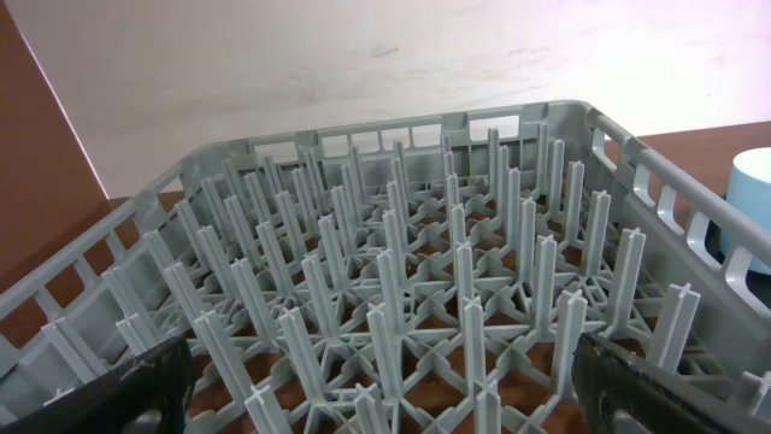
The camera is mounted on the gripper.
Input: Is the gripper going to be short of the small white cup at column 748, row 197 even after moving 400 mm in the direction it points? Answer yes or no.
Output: No
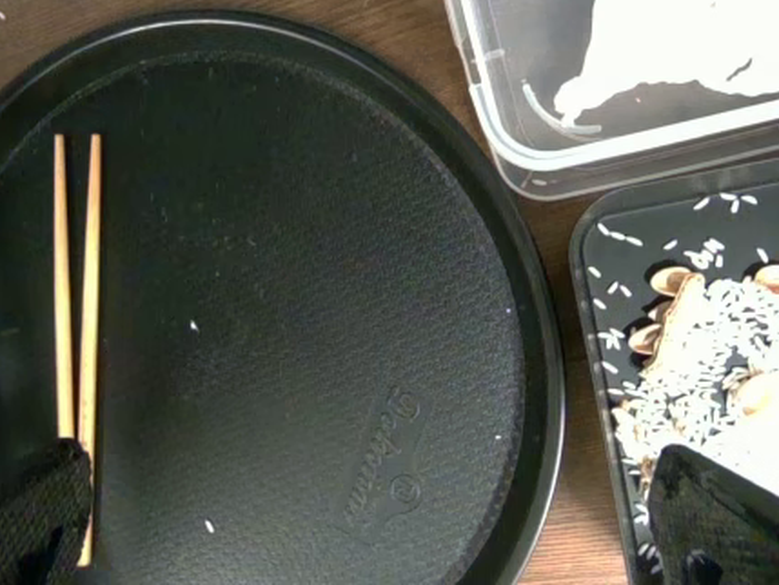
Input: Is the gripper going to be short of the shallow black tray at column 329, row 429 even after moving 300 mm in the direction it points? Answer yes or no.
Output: No
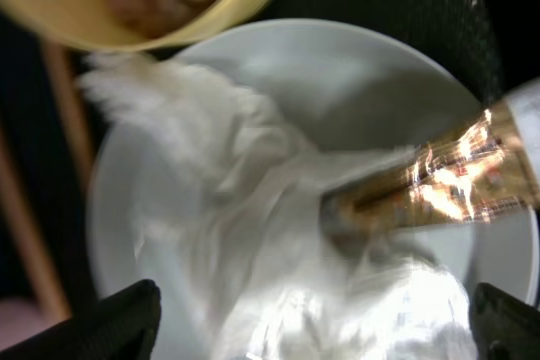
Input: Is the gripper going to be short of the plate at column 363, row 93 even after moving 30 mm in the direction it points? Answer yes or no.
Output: Yes
